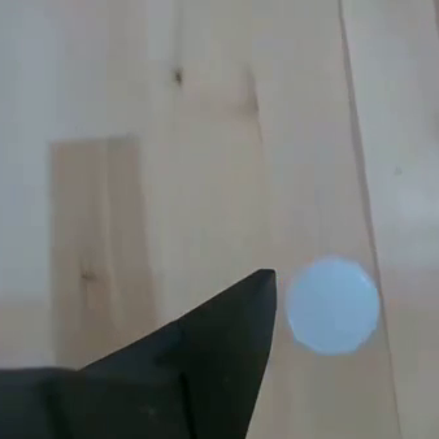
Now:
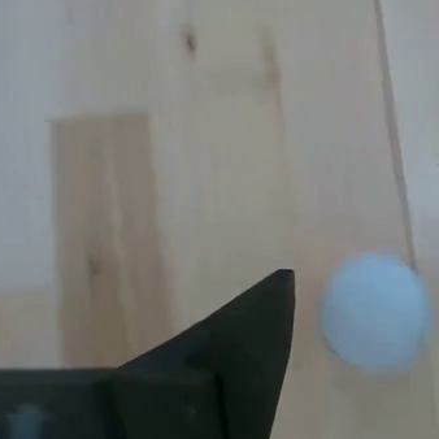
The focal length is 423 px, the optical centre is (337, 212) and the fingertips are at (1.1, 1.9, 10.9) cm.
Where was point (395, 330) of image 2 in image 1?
[350, 320]
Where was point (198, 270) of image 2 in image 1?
[182, 279]
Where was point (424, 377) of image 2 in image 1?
[384, 371]
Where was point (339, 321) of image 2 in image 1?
[302, 312]
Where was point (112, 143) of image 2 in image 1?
[105, 164]
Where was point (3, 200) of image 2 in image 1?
[1, 215]
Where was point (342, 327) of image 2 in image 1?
[305, 318]
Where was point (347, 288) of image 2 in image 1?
[311, 289]
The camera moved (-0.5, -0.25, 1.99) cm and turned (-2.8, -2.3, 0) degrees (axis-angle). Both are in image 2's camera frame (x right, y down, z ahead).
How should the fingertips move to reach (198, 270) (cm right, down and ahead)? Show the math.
In image 1: (182, 279)
Lens distortion: small
With the camera's turn undone = (182, 279) rotated by (2.8, 2.3, 0) degrees = (202, 257)
Disparity in y = 257 − 270 = -13 px
Pixels from centre = 257 − 212 = 45 px
Depth = (focal length × move down − pixels from centre × move ahead) ÷ disparity = (423 × (-0.25) − 45 × 1.99) ÷ (-13) = (-105.75 − 89.55) ÷ (-13) = -195.3 ÷ (-13) = 15.0 cm
Right of the camera = (x − centre x) × depth ÷ focal length = (198 − 337) × 15.0 ÷ 423 = -4.9 cm
Down from the camera = (y − centre y) × depth ÷ focal length = (270 − 212) × 15.0 ÷ 423 = 2.1 cm
Offset = (right, down, depth) − fingertips = (-4.9, 2.1, 15.0) − (1.1, 1.9, 10.9) = (-6.0, 0.2, 4.1) cm
Between the fingers? no
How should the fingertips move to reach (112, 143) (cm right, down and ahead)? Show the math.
In image 1: (105, 164)
Lens distortion: small
With the camera's turn undone = (105, 164) rotated by (2.8, 2.3, 0) degrees = (125, 144)
Disparity in x = 125 − 112 = 13 px
Pixels from centre = 125 − 337 = -212 px
Depth = (focal length × move right − pixels from centre × move ahead) ÷ disparity = (423 × (-0.5) − (-212) × 1.99) ÷ 13 = (-211.5 − (-421.88)) ÷ 13 = 210.38 ÷ 13 = 16.2 cm
Right of the camera = (x − centre x) × depth ÷ focal length = (112 − 337) × 16.2 ÷ 423 = -8.6 cm
Down from the camera = (y − centre y) × depth ÷ focal length = (143 − 212) × 16.2 ÷ 423 = -2.6 cm
Offset = (right, down, depth) − fingertips = (-8.6, -2.6, 16.2) − (1.1, 1.9, 10.9) = (-9.7, -4.5, 5.3) cm
Between the fingers? no
